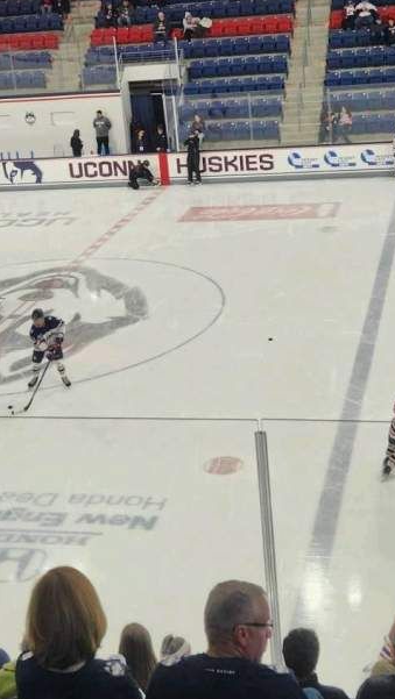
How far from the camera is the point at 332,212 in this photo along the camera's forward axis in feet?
63.0

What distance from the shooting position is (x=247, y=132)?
24.0 metres

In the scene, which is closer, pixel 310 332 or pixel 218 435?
pixel 218 435

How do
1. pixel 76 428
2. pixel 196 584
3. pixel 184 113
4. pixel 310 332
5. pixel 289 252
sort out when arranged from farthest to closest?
pixel 184 113
pixel 289 252
pixel 310 332
pixel 76 428
pixel 196 584

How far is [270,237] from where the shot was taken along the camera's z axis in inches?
691

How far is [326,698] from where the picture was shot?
457 centimetres

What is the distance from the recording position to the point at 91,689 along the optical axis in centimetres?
350

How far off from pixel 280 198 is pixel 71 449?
42.8 ft

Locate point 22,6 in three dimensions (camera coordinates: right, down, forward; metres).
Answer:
(-5.54, -10.89, 31.26)

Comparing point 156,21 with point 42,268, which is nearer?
point 42,268

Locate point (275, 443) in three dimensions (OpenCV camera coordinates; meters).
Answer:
(0.44, 0.53, 5.81)

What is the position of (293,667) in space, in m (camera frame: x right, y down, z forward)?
(0.41, 1.37, 4.53)

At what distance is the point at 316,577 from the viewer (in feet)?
23.2

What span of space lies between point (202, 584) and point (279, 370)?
14.8 feet

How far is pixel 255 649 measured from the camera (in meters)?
3.64

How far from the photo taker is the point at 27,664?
11.9 ft

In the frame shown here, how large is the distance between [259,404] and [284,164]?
14.4 m

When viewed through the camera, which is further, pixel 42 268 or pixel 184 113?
pixel 184 113

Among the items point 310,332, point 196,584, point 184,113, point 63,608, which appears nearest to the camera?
point 63,608

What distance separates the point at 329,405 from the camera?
1017cm

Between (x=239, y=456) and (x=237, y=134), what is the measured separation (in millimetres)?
19377

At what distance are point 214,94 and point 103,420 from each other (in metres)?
21.6

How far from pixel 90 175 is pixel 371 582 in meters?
19.1
